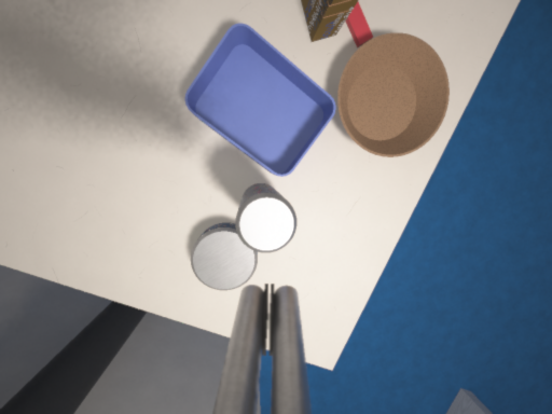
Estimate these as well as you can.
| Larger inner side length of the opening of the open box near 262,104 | 0.142 m |
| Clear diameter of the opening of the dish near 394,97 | 0.137 m |
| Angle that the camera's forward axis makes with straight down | 11° |
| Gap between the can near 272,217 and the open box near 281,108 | 0.015 m |
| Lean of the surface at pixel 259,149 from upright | 90° |
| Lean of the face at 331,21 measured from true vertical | 0° |
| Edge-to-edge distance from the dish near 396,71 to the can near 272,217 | 0.111 m |
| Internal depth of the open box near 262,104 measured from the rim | 0.040 m |
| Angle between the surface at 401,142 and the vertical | 36° |
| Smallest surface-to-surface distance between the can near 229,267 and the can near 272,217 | 0.016 m |
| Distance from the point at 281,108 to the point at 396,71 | 0.158 m |
